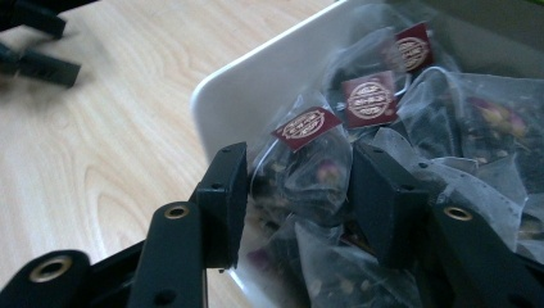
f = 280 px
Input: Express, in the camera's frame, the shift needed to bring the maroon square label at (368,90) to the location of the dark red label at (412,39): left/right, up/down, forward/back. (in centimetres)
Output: right: 2, up: 2, back: 0
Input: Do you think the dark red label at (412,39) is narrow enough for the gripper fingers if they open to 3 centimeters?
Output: Yes.
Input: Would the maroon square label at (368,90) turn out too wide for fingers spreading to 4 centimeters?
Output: No.
